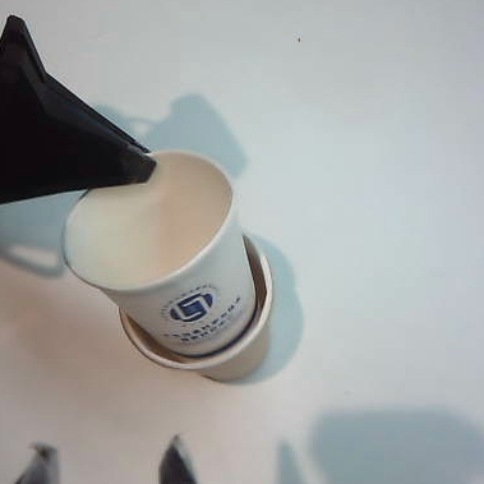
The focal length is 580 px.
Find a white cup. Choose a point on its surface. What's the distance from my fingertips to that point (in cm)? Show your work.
Where the fingertips would meet: pixel (112, 450), depth ≈ 9.6 cm
White cup: pixel (157, 244), depth ≈ 25.8 cm
Ahead = object depth - fingertip depth = 25.8 - 9.6 = 16.2 cm
Right of the fingertips ≈ 0.5 cm
Down from the fingertips ≈ -2.8 cm
Straight-line distance = √(ahead² + right² + down²) = √(16.2² + 0.5² + (-2.8)²) = 16.4 cm
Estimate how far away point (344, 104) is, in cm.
40.9
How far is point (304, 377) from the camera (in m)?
0.342
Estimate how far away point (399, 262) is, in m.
0.358
